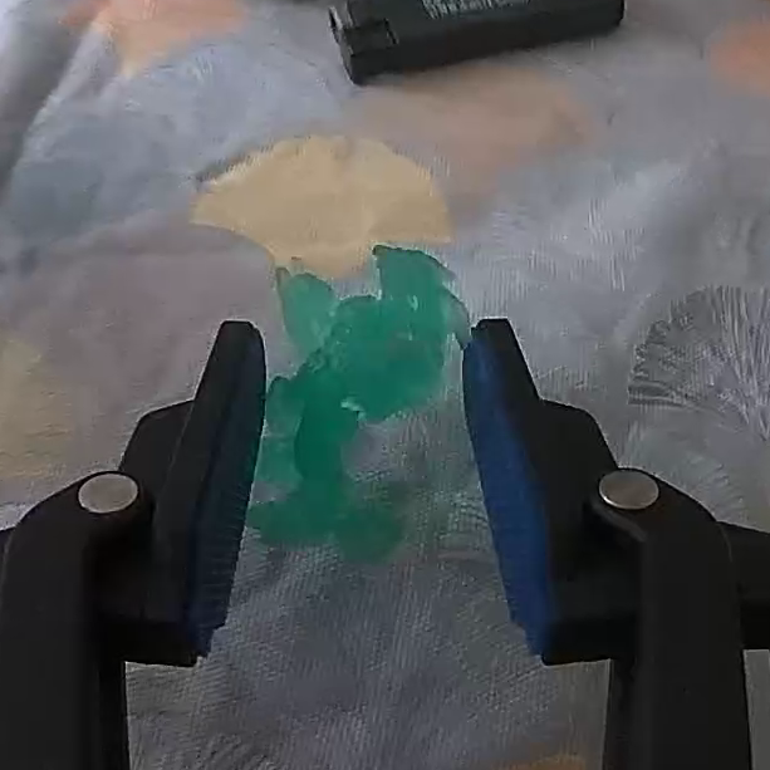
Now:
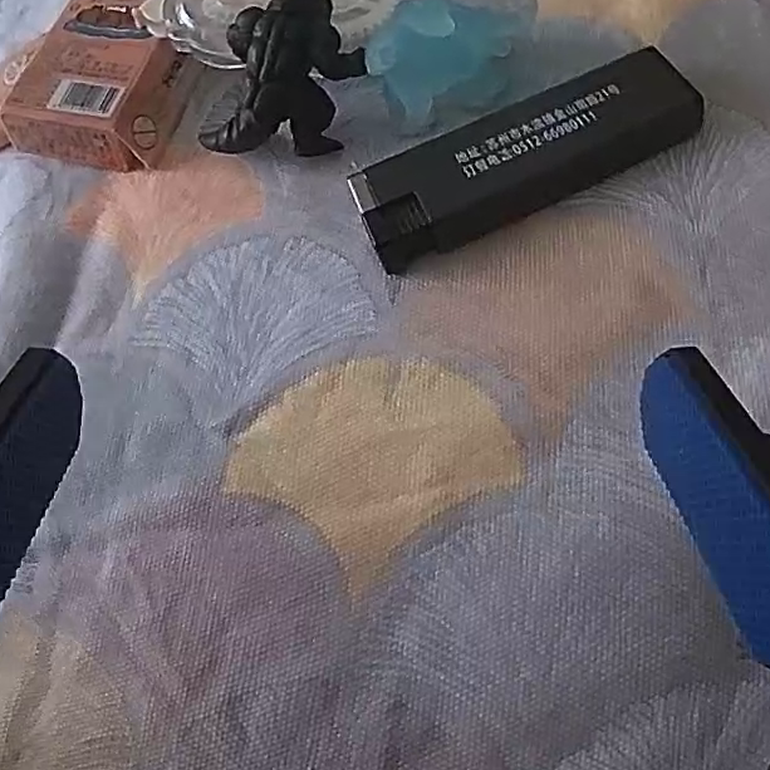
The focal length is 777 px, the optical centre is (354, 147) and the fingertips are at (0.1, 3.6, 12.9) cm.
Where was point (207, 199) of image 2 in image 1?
[196, 12]
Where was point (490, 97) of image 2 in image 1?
out of view
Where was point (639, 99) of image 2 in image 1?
out of view
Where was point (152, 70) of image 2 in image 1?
out of view
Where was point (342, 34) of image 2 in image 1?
out of view
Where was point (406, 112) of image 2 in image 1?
out of view
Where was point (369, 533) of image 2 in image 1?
[316, 265]
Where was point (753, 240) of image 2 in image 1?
[654, 104]
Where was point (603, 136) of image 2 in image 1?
[542, 10]
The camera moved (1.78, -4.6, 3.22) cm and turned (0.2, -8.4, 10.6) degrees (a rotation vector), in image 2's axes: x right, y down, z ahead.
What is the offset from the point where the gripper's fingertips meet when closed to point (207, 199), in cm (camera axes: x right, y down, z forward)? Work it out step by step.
Match in image 1: (196, 12)
Lens distortion: small
Without the rotation = (196, 12) rotated by (-0.2, 8.4, -10.6) degrees = (290, 38)
Parallax in y = 38 − 199 = -161 px
Pixels from centre = 38 − 147 = -109 px
Depth = (focal length × move down − pixels from centre × move ahead) / parallax = (777 × (-4.6) − (-109) × 3.22) / (-161) = (-3574.2 − (-350.98)) / (-161) = -3223.22 / (-161) = 20.0 cm
Right of the camera = (x − centre x) × depth / focal length = (207 − 354) × 20.0 / 777 = -3.8 cm
Down from the camera = (y − centre y) × depth / focal length = (199 − 147) × 20.0 / 777 = 1.3 cm
Offset = (right, down, depth) − fingertips = (-3.8, 1.3, 20.0) − (0.1, 3.6, 12.9) = (-3.9, -2.3, 7.1) cm
Between the fingers? no
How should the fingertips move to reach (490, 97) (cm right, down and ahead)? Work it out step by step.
Match in image 1: out of view, so can't triangulate
Depth ≈ 18.2 cm
Right of the camera = (x − centre x) × depth / focal length = (490 − 354) × 18.2 / 777 = 3.2 cm
Down from the camera = (y − centre y) × depth / focal length = (97 − 147) × 18.2 / 777 = -1.2 cm
Offset = (right, down, depth) − fingertips = (3.2, -1.2, 18.2) − (0.1, 3.6, 12.9) = (3.1, -4.8, 5.3) cm
Between the fingers? no
